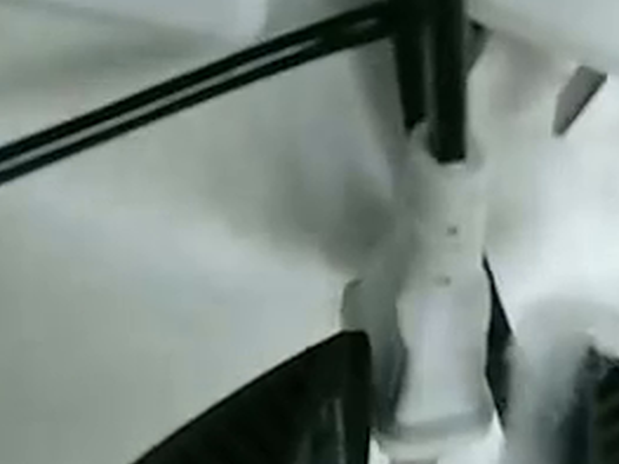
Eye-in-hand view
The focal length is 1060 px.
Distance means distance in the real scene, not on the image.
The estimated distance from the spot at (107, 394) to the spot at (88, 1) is 65 mm.
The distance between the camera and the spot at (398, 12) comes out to 109 mm.
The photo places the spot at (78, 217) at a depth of 132 mm.
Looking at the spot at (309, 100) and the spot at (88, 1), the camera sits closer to the spot at (88, 1).
